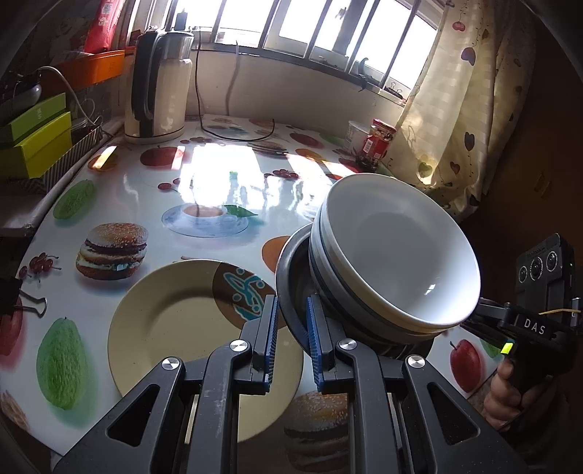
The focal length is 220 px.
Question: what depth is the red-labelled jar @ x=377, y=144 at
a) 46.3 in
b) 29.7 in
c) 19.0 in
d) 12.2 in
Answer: c)

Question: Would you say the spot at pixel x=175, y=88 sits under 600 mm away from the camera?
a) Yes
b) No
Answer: a)

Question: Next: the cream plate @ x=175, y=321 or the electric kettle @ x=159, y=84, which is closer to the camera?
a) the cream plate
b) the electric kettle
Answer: a)

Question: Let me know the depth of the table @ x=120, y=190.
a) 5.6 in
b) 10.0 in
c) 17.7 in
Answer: b)

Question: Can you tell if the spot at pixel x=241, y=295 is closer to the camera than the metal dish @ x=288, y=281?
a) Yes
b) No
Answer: b)

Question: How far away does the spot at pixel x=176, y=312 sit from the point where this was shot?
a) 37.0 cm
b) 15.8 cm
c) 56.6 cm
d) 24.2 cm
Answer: b)

